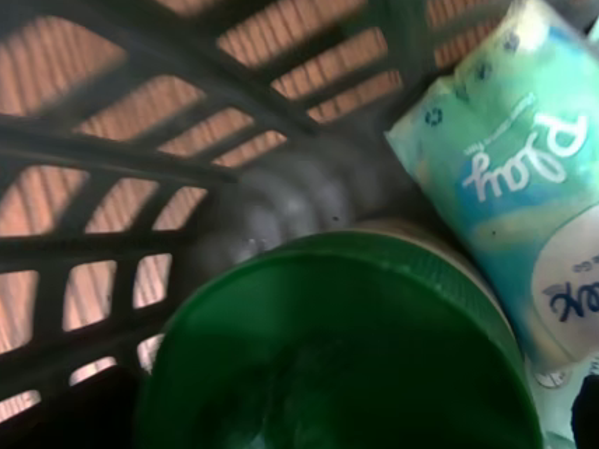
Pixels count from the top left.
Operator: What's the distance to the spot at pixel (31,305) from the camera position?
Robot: Estimated at 4.4 inches.
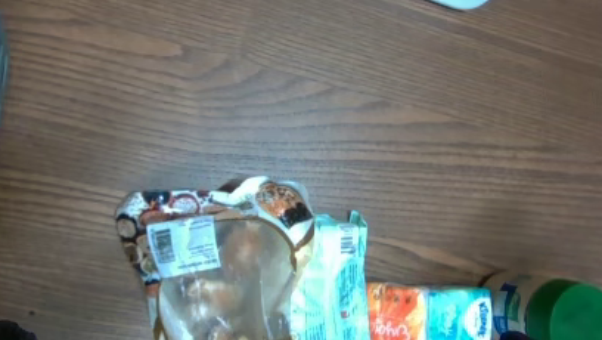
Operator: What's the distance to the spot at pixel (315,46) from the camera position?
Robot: Estimated at 16.5 inches.
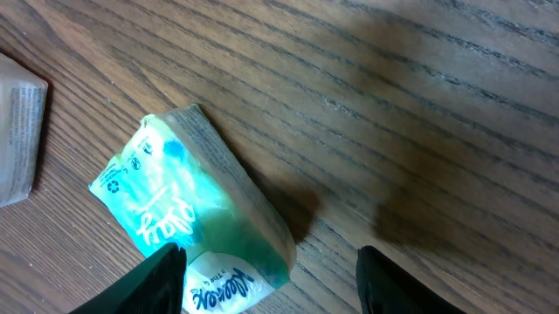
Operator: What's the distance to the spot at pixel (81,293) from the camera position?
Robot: Estimated at 6.9 inches.
